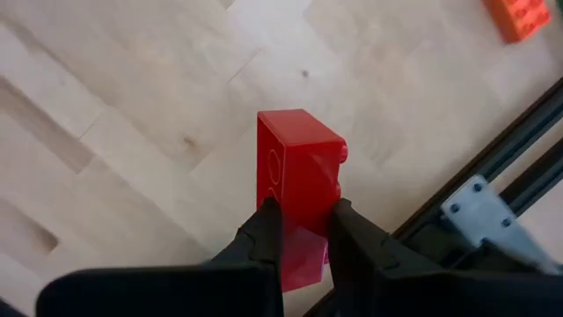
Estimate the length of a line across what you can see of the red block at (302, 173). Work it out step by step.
Real size ≈ 6.9 cm
Endpoints: (302, 109), (302, 286)
Size in the image = 286 - 109 = 177 px
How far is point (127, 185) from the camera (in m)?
0.281
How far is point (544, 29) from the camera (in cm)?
28.2
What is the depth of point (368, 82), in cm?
28.0
